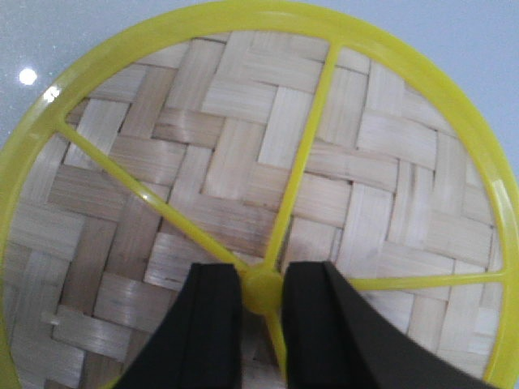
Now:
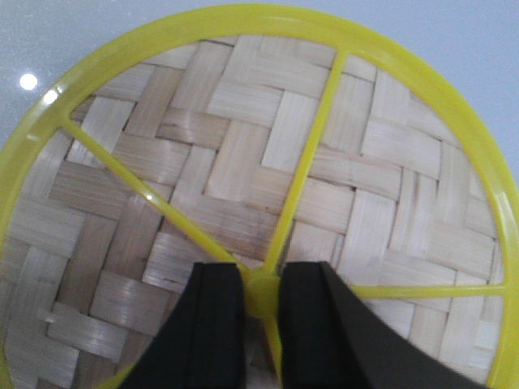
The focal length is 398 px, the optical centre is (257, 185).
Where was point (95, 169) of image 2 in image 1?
[92, 172]
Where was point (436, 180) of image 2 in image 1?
[433, 170]
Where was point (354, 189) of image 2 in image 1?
[351, 182]
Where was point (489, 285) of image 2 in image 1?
[487, 273]
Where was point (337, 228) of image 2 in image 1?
[335, 222]
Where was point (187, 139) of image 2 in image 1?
[183, 139]
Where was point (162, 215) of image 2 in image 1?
[161, 216]
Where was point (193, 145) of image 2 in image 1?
[189, 145]
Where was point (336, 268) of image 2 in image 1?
[335, 262]
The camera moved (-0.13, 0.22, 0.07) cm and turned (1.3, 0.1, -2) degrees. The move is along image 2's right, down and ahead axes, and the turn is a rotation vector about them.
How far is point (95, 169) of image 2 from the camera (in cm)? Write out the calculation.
In image 1: (92, 172)
Lens distortion: small
Corrected for the turn = (92, 172) rotated by (-1.3, -0.1, 2) degrees = (92, 175)
Parallax in y = 175 - 169 = 6 px, too small to triangulate
Depth ≈ 14.2 cm
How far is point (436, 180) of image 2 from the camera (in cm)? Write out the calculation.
In image 1: (433, 170)
Lens distortion: small
Corrected for the turn = (433, 170) rotated by (-1.3, -0.1, 2) degrees = (432, 185)
Parallax in y = 185 - 180 = 5 px, too small to triangulate
Depth ≈ 14.9 cm
